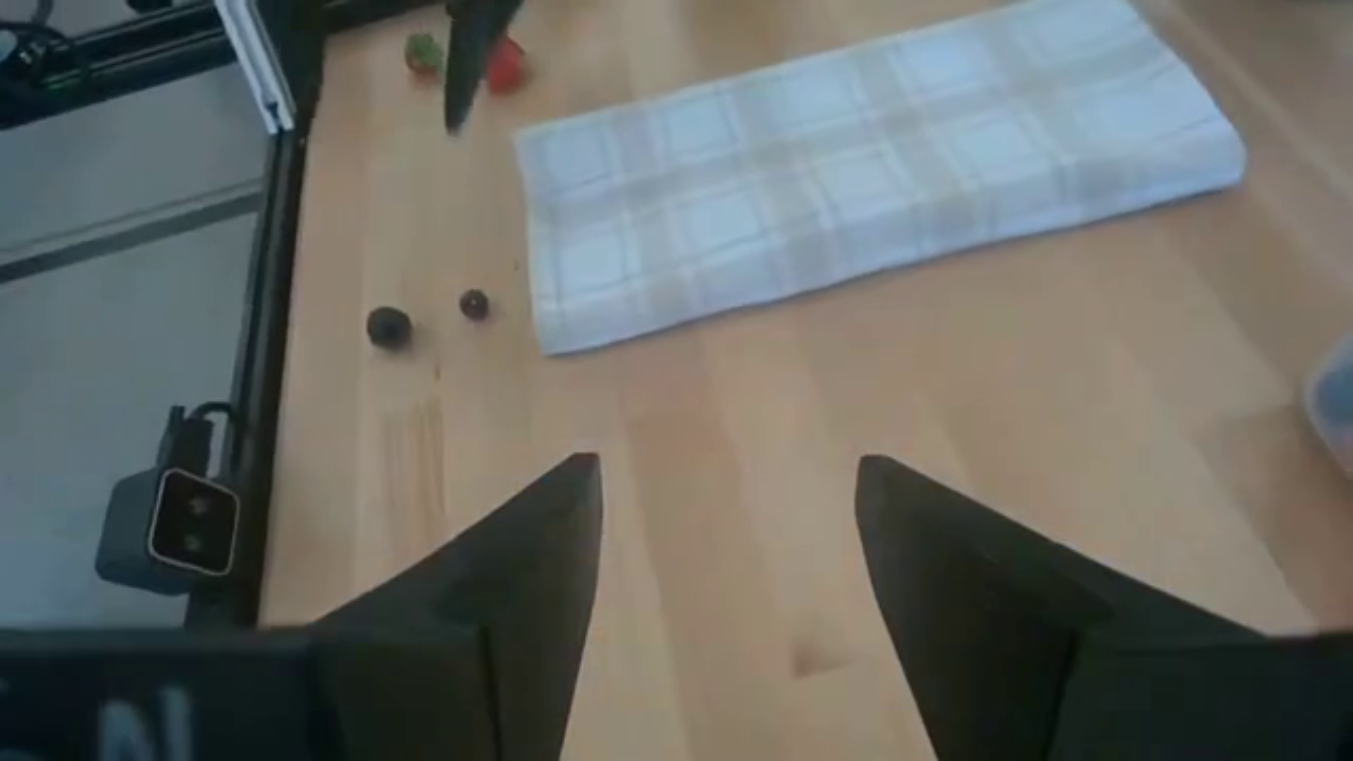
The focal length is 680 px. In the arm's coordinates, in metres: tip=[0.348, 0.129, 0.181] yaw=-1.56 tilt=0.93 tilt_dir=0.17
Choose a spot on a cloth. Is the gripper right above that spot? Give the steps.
Cloth: at (1011, 123)
Spot straight below the gripper: (806, 674)
Gap right in the picture ≈ 0.137 m
Gap up in the picture ≈ 0.265 m
Picture right, in the arm's axes = (cos(yaw), sin(yaw)) = (cos(-1.56), sin(-1.56)) = (0.011, -1.000)
Picture up, in the arm's axes = (-sin(yaw), cos(yaw)) = (1.000, 0.011)
Move = gap right * picture right + gap up * picture up = 0.137 * (0.011, -1.000) + 0.265 * (1.000, 0.011) = (0.267, -0.134) m
Goal = tip + move = (0.348, 0.129) + (0.267, -0.134) = (0.615, -0.005) m
Length of the move = sqrt(0.267^2 + (-0.134)^2) = 0.299 m
Lined up (within 0.02 m)? 0.299 >= 0.02, so no
